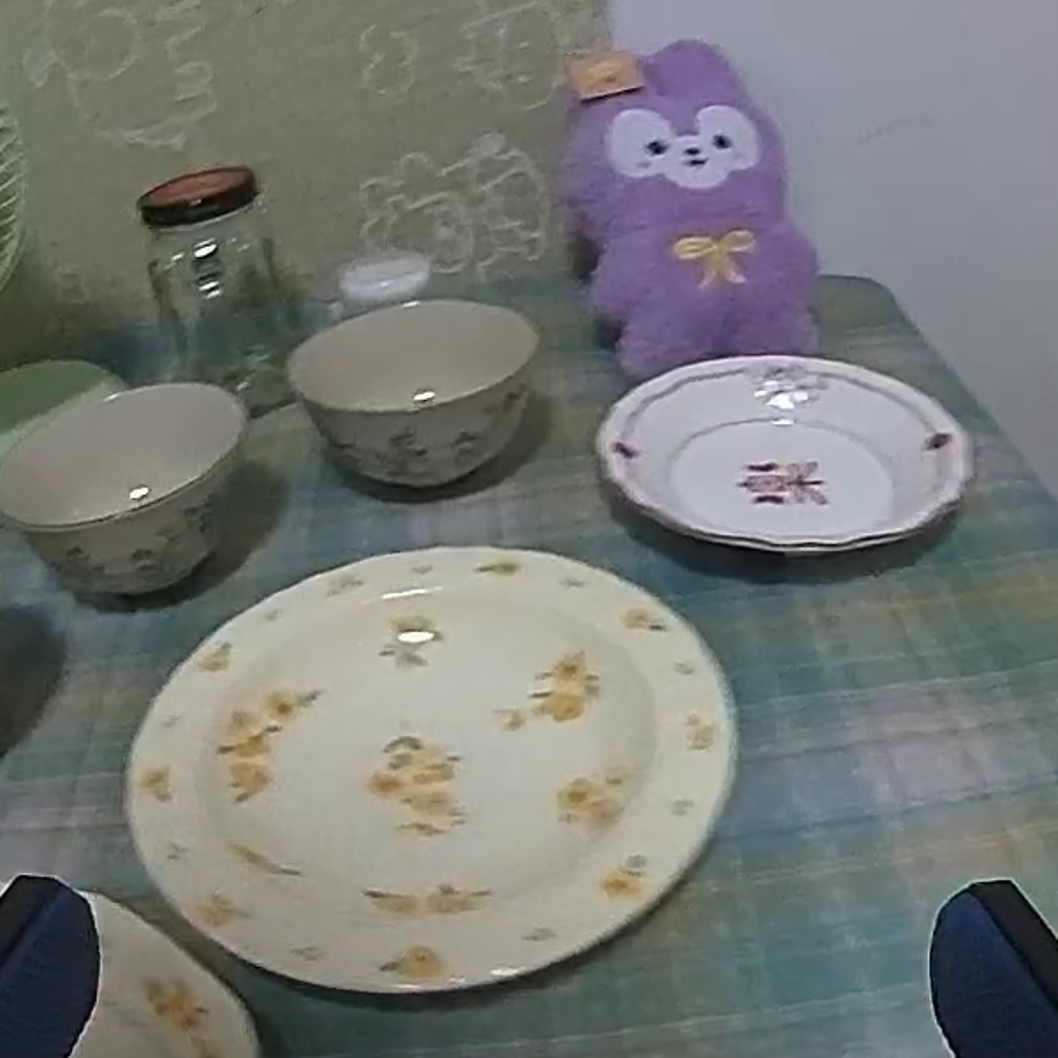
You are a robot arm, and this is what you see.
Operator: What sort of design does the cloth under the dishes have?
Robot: It has a soft plaid design in blues, greens and other pale colours.
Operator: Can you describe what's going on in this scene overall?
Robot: Several plates and two bowls are set out on a covered table, with a lidded glass jar behind them. A fuzzy purple stuffed animal leans against the wall at the back. The dark tips of a gripper show at the lower corners.
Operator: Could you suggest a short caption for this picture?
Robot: Crockery and a plush toy
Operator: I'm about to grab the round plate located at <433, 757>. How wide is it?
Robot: 20.7cm.
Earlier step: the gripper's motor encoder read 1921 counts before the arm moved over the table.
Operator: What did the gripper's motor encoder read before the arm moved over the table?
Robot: 1921 counts
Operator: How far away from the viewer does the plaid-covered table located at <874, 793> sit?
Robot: 36.6cm.
